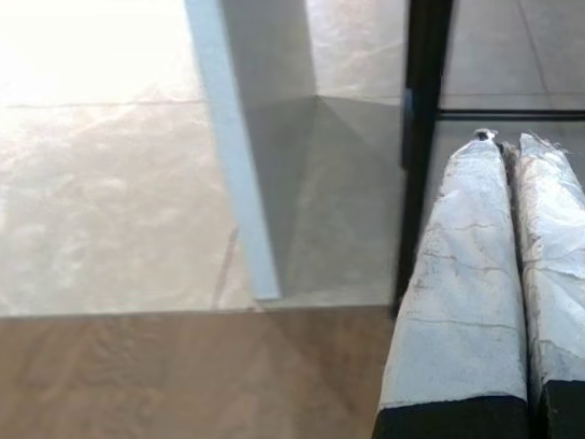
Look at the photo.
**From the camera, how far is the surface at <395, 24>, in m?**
1.765 metres

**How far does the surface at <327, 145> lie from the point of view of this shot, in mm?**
1384 millimetres

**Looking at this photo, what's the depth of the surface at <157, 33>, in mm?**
1850 millimetres

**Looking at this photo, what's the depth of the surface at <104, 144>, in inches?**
58.0 inches

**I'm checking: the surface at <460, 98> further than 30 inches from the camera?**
Yes

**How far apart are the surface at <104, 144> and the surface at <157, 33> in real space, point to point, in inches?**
19.5 inches

